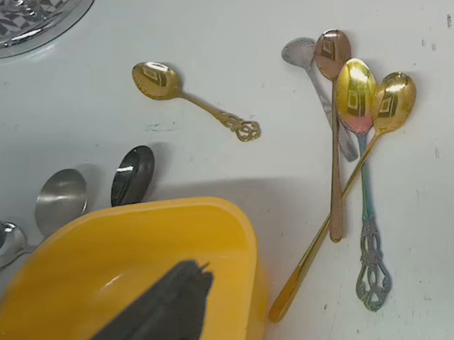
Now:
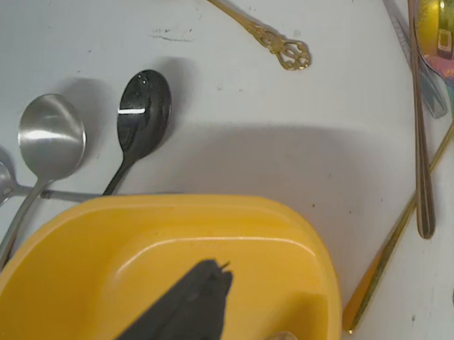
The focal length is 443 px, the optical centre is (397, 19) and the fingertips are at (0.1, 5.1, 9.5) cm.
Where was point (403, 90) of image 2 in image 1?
[325, 145]
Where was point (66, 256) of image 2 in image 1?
[65, 263]
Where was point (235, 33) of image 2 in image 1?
[207, 120]
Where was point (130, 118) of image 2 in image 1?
[125, 175]
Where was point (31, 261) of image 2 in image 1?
[40, 266]
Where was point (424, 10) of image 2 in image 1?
[339, 84]
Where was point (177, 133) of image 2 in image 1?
[155, 192]
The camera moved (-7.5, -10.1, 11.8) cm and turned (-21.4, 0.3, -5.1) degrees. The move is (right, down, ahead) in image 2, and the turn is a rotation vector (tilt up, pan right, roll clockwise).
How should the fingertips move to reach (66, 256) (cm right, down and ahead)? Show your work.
Same point in image 1: (65, 263)
Lens distortion: small
With the camera's turn undone = (65, 263) rotated by (21.4, -0.3, 5.1) degrees = (86, 51)
Parallax in y = 51 − 256 = -205 px
Pixels from centre = 51 − 19 = 32 px
Depth = (focal length × move down − pixels from centre × move ahead) ÷ parallax = (443 × (-10.1) − 32 × 11.8) ÷ (-205) = (-4474.3 − 377.6) ÷ (-205) = -4851.9 ÷ (-205) = 23.7 cm
Right of the camera ≈ -17.9 cm
Down from the camera ≈ 11.9 cm
Offset = (right, down, depth) − fingertips = (-17.9, 11.9, 23.7) − (0.1, 5.1, 9.5) = (-18.0, 6.8, 14.2) cm
Between the fingers? no
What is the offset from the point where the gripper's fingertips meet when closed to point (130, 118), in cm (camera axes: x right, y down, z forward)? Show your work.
Same point in image 1: (125, 175)
Lens distortion: small
With the camera's turn undone = (125, 175) rotated by (21.4, -0.3, 5.1) degrees = (130, -19)
Parallax in y = -19 − 118 = -137 px
Pixels from centre = -19 − 19 = -38 px
Depth = (focal length × move down − pixels from centre × move ahead) ÷ parallax = (443 × (-10.1) − (-38) × 11.8) ÷ (-137) = (-4474.3 − (-448.4)) ÷ (-137) = -4025.9 ÷ (-137) = 29.4 cm
Right of the camera ≈ -17.9 cm
Down from the camera ≈ 6.2 cm
Offset = (right, down, depth) − fingertips = (-17.9, 6.2, 29.4) − (0.1, 5.1, 9.5) = (-18.0, 1.1, 19.9) cm
Between the fingers? no
